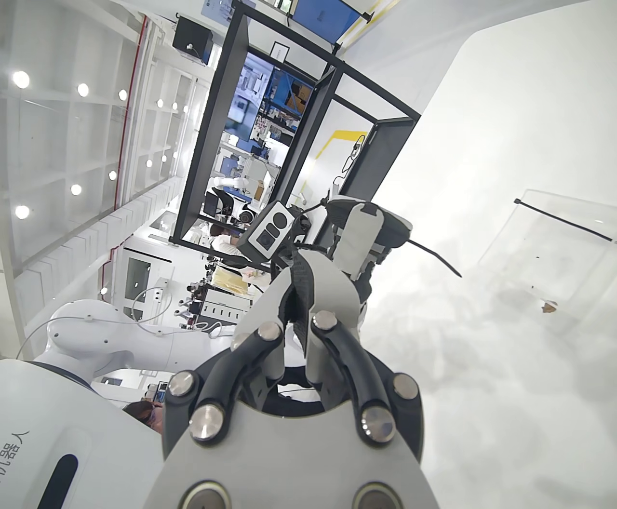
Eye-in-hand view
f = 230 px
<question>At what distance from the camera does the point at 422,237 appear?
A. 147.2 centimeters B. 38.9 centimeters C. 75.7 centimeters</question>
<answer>B</answer>
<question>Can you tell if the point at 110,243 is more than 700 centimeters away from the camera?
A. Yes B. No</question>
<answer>B</answer>
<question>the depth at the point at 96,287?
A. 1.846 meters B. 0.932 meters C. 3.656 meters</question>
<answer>C</answer>
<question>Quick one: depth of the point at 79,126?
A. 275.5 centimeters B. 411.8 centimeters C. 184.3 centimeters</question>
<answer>A</answer>
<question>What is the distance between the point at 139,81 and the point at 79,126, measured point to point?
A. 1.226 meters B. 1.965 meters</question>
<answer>A</answer>
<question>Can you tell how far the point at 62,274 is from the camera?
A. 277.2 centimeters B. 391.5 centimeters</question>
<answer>A</answer>
